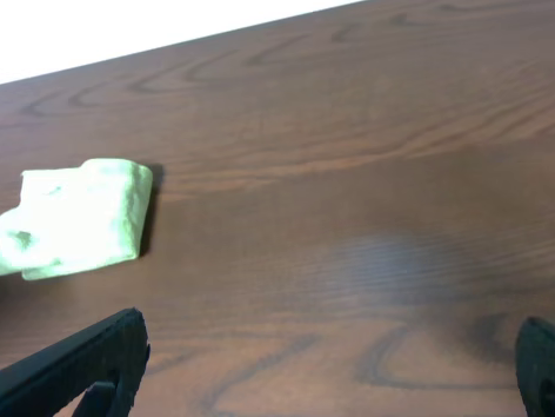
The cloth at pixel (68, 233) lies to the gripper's left.
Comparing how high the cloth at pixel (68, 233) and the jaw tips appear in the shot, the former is higher.
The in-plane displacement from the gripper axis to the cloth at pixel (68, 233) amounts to 27.5 cm to the left and 12.4 cm down.
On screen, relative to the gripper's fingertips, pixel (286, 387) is lower.
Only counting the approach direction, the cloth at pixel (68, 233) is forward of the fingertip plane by 27.6 cm.
